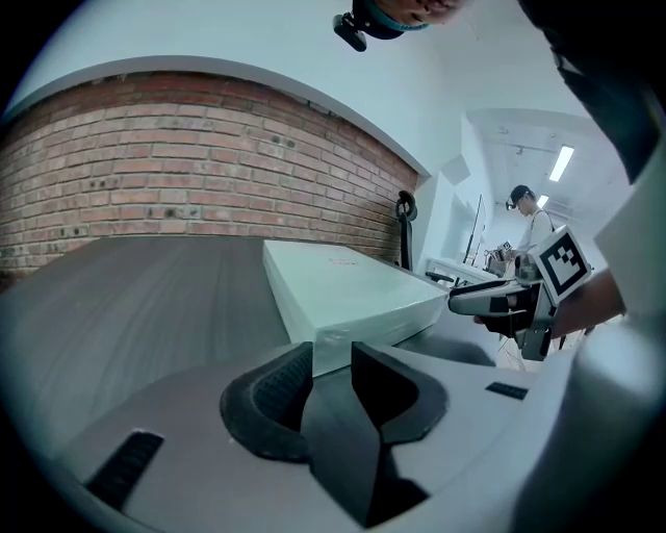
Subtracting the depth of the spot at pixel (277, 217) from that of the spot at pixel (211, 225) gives -148 millimetres.
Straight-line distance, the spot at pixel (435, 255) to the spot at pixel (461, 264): 255 millimetres.
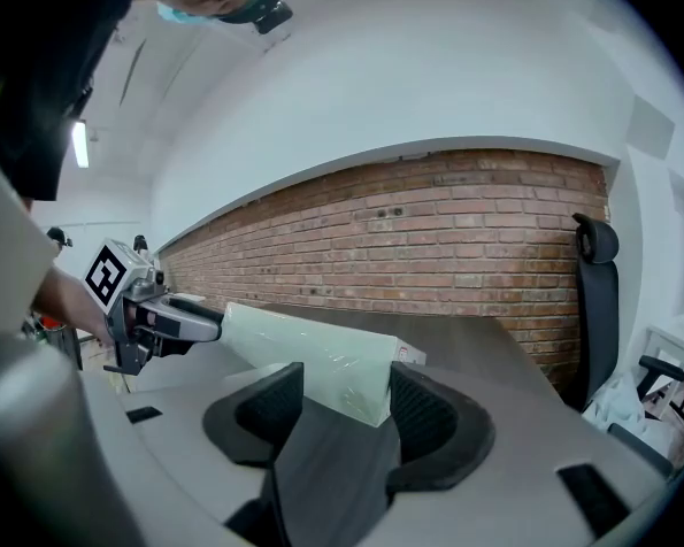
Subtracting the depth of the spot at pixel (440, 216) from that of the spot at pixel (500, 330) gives -164 millimetres.
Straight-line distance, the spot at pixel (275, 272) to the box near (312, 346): 1003 millimetres.
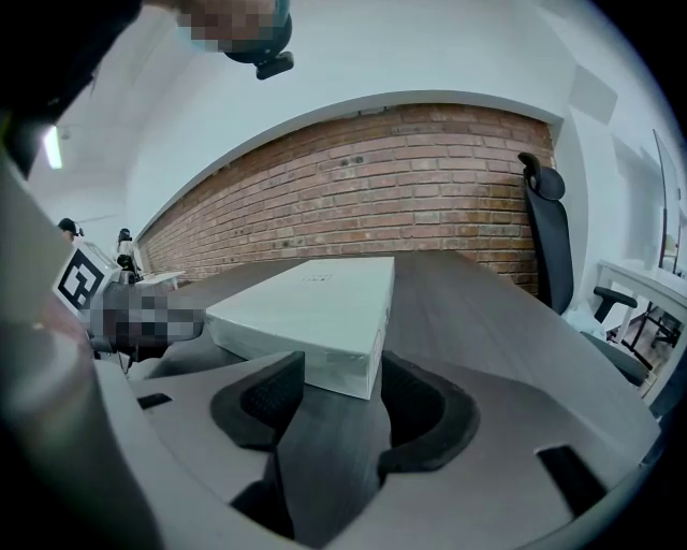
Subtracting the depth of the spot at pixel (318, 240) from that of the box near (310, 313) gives -672 millimetres.
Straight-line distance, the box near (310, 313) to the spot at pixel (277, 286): 103 millimetres.
